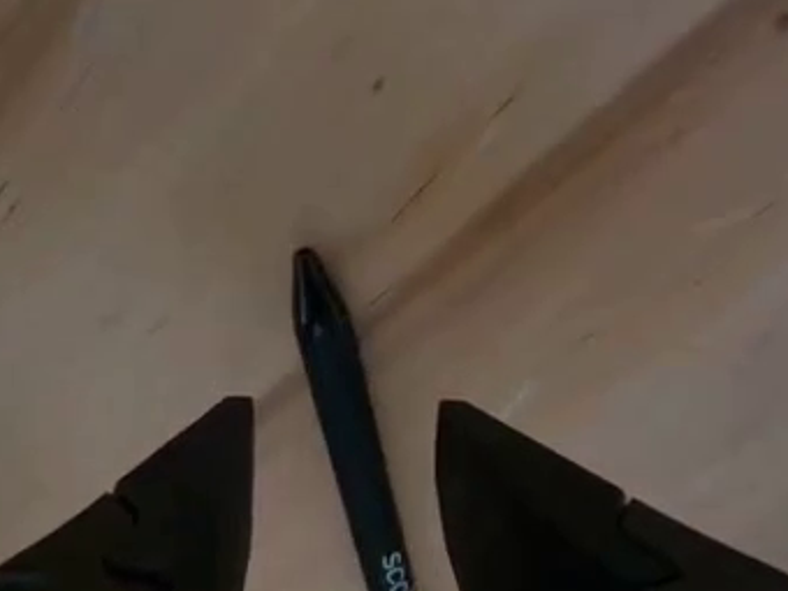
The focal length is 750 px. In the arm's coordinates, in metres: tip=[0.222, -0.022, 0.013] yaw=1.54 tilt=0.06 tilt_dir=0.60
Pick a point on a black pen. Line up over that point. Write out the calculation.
Black pen: pixel (355, 473)
Spot straight below the gripper: (339, 365)
Error right in the picture ≈ 0.004 m
Error up in the picture ≈ -0.024 m
Picture right, in the arm's axes = (cos(yaw), sin(yaw)) = (cos(1.54), sin(1.54)) = (0.031, 1.000)
Picture up, in the arm's axes = (-sin(yaw), cos(yaw)) = (-1.000, 0.031)
Move = error right × picture right + error up × picture up = 0.004 × (0.031, 1.000) + (-0.024) × (-1.000, 0.031) = (0.024, 0.003) m
New position = tip + move = (0.222, -0.022) + (0.024, 0.003) = (0.246, -0.019) m
Distance to move = √(0.024² + 0.003²) = 0.024 m
Lined up before the move (within 0.02 m)? 0.024 ≥ 0.02, so no
